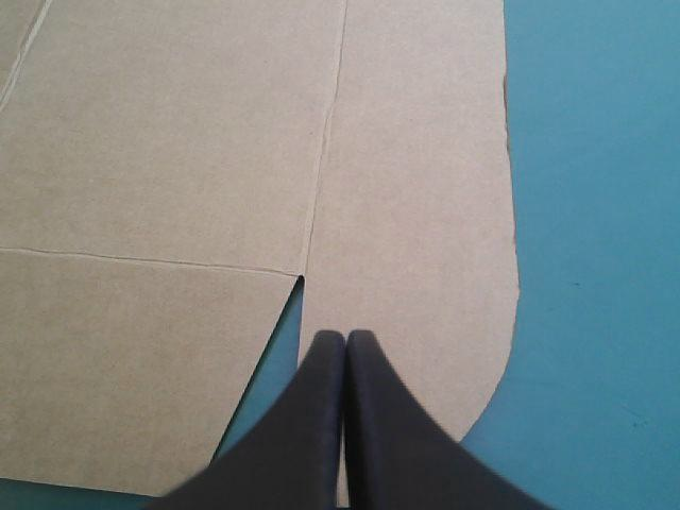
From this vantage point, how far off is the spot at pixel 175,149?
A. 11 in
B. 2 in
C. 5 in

A

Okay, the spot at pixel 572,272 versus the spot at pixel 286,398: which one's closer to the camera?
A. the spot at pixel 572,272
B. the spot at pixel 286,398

B

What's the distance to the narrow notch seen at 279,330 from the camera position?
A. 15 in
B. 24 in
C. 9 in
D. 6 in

C

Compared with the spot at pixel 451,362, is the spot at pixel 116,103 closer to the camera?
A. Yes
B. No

B

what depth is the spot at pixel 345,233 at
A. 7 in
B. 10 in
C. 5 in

B

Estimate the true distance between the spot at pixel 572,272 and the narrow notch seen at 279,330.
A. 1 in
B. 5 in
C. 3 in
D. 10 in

B

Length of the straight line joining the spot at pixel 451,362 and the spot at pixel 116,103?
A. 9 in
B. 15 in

A

